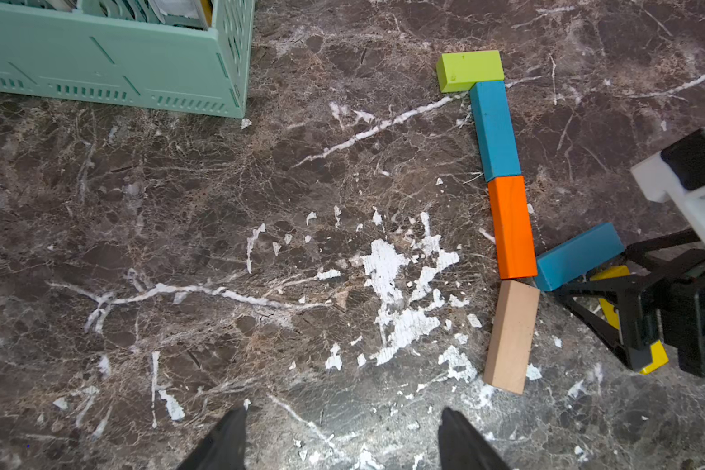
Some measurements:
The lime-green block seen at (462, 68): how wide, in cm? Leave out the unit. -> 3.3
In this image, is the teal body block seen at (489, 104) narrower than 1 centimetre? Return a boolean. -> False
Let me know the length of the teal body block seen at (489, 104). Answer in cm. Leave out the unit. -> 8.8
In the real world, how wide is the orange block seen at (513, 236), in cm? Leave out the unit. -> 3.2
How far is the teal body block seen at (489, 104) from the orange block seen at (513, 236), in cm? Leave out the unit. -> 12.1
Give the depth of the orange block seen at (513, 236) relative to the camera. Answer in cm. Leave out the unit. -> 28.0
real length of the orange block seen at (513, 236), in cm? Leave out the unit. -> 8.8
